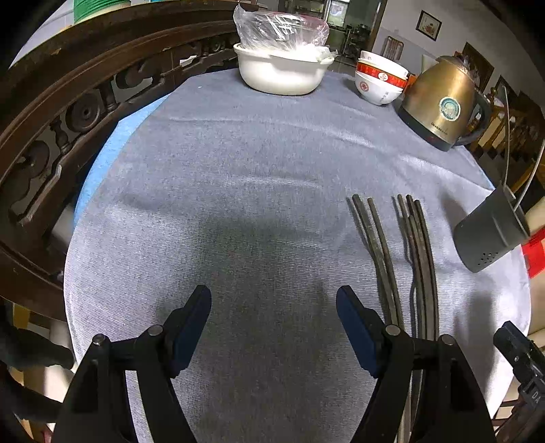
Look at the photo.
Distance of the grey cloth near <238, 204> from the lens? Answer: 17.9 cm.
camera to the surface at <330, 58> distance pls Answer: 25.9 cm.
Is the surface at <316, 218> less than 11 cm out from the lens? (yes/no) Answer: No.
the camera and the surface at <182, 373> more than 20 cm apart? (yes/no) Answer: No.
